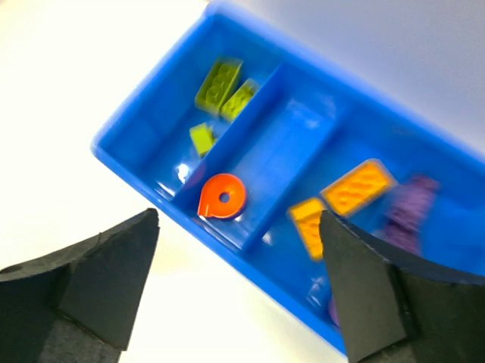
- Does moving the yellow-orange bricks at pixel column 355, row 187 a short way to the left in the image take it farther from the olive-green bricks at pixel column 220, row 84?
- no
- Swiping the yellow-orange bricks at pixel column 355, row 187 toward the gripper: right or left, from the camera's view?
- left
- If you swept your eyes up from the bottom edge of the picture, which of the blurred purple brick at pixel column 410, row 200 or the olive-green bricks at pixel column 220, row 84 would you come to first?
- the blurred purple brick
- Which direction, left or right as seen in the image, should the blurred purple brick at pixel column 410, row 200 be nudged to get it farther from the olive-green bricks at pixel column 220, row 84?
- right
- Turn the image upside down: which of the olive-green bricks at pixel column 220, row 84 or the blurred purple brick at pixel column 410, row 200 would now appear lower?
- the olive-green bricks
